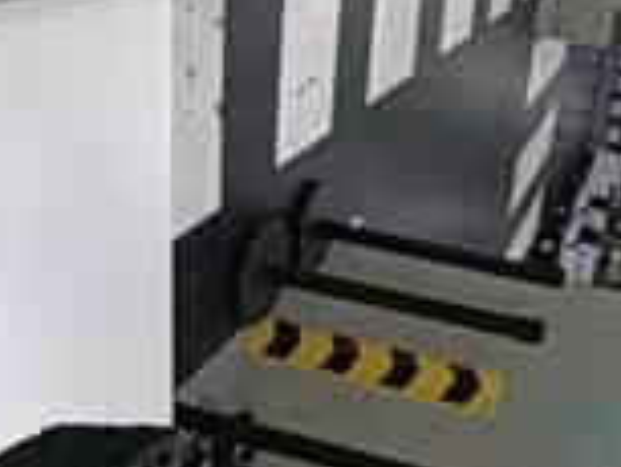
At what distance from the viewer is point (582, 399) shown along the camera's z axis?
254.1 centimetres

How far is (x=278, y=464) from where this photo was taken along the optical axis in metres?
2.961

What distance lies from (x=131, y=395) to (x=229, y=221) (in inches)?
72.47

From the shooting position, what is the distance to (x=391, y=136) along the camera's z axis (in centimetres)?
372.7

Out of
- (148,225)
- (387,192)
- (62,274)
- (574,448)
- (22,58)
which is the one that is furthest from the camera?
(387,192)

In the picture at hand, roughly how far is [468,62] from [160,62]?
4.243m

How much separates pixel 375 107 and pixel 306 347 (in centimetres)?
109.2

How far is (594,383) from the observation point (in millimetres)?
2608

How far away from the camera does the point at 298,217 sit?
9.776ft

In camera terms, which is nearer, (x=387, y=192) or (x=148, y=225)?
(x=148, y=225)

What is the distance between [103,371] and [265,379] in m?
2.244

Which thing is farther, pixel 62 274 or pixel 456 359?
pixel 456 359

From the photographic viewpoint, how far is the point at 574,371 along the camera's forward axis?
266.8 cm

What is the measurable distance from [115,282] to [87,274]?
0.112 feet

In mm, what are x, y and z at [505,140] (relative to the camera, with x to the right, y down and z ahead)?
(1387, -664, 6152)

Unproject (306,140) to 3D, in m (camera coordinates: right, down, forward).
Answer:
(-0.002, -0.303, 2.904)

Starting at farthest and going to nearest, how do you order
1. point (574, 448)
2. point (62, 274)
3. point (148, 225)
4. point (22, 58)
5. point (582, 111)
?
point (582, 111)
point (574, 448)
point (148, 225)
point (62, 274)
point (22, 58)

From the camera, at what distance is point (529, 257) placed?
8962 mm

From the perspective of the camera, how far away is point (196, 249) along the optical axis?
2.435 meters

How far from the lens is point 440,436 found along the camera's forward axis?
2695 mm

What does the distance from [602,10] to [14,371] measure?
6515mm

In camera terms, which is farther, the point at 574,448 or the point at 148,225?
the point at 574,448

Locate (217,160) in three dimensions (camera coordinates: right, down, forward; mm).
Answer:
(-229, -194, 2402)
